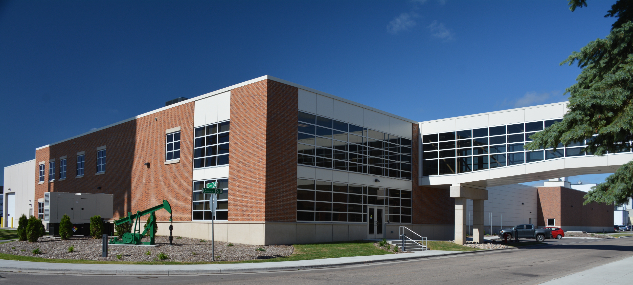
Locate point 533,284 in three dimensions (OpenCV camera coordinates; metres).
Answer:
(6.02, 3.94, 12.48)

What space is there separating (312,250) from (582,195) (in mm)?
62409

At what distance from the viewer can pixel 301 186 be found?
25812mm

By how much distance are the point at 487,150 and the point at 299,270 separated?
65.3 ft

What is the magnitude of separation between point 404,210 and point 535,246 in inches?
385

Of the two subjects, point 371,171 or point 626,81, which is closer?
point 626,81

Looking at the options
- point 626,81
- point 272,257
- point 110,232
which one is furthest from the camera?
point 110,232

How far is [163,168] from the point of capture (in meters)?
30.6

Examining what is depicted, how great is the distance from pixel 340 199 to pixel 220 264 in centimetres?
1284

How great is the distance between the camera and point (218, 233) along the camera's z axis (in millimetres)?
25516

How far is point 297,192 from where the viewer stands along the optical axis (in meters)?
25.5

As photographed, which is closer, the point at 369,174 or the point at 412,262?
the point at 412,262

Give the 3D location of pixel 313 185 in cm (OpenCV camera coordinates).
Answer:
(-18, 253, 2647)

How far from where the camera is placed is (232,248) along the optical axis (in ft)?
70.7

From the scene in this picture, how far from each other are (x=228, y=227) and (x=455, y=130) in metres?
17.9

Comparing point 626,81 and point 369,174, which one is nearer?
point 626,81

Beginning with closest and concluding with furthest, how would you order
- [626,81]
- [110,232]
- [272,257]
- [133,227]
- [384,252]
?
1. [626,81]
2. [272,257]
3. [384,252]
4. [110,232]
5. [133,227]

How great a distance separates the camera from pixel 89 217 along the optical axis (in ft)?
95.3

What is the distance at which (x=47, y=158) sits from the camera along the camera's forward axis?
46.3 m

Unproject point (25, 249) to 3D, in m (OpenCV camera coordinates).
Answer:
(-12.82, 4.71, 19.84)

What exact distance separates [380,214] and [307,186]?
754 centimetres

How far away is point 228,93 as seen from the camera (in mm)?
26656

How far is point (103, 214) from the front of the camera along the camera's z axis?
31609 millimetres
